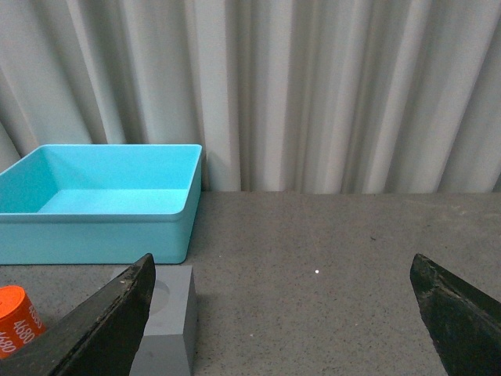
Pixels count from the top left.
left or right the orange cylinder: left
